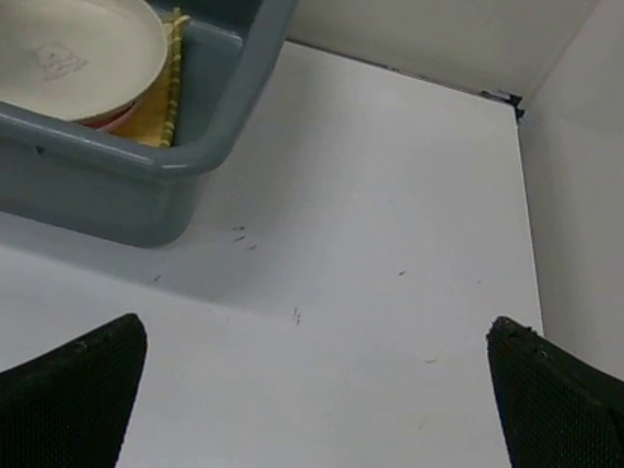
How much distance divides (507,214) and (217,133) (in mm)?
355

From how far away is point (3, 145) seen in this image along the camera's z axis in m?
0.395

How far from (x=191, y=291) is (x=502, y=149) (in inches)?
15.72

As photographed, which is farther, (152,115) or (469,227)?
(469,227)

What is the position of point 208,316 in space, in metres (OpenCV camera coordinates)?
(-0.082, 0.066, 0.473)

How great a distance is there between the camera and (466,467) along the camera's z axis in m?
0.447

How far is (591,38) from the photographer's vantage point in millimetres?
634

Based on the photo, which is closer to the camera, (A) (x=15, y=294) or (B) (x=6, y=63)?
(A) (x=15, y=294)

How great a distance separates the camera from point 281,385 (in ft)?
1.485

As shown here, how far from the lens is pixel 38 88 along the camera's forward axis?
53.9 centimetres

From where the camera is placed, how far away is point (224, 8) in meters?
0.655

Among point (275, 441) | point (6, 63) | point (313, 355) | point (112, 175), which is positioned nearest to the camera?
point (112, 175)

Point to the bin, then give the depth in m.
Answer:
(41, 167), 0.408 m

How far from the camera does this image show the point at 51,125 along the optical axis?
367 millimetres

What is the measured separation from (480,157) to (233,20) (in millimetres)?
313

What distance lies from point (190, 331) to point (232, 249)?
0.086 meters

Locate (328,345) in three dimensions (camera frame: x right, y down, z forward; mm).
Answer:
(14, 91, 482)

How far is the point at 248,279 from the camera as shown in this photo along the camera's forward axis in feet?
1.644
